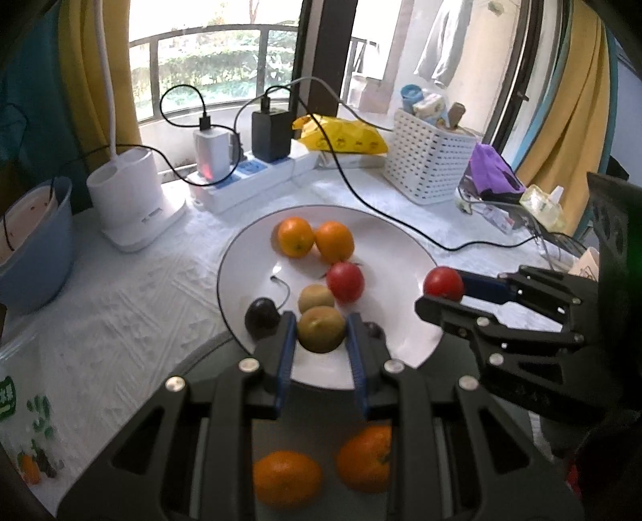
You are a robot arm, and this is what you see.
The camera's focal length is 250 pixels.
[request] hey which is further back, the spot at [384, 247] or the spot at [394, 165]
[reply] the spot at [394, 165]
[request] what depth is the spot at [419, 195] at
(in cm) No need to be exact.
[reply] 31 centimetres
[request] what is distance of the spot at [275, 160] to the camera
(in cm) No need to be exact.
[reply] 30 centimetres
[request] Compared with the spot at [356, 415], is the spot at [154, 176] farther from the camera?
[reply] yes
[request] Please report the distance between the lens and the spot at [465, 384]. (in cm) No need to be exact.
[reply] 6 centimetres
